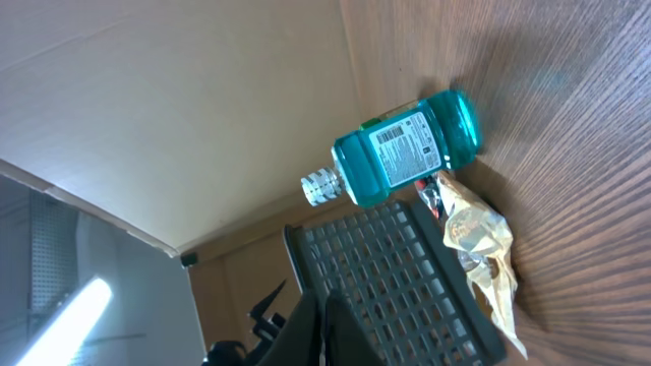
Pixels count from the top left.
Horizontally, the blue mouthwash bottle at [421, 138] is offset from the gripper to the right.
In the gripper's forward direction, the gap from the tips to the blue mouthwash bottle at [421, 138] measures 233 millimetres.
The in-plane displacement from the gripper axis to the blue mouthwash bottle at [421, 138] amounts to 94 millimetres right and 22 millimetres down.
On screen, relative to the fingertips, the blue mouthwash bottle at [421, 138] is higher.
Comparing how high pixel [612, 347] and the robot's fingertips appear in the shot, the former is lower.
